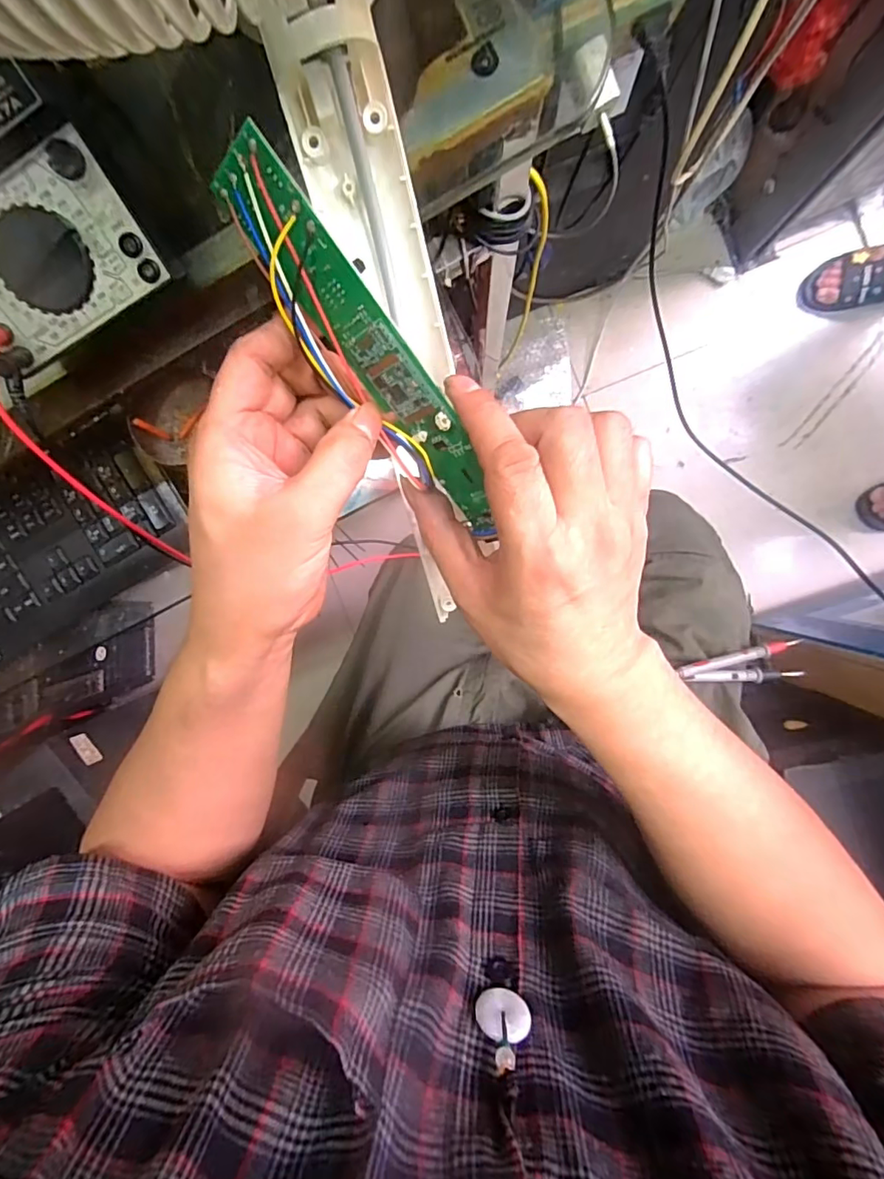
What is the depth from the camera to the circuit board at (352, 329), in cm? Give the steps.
Edge pixels: (223, 157), (490, 541)
Actual size across the view ~ 20.2 cm
Size in the image = sqrt((490 - 223)**2 + (541 - 157)**2) = 468 px
Focal length ~ 530 px
Distance from the camera = focal length * actual size / size in the image = 530 * 20.2 / 468 = 22.9 cm
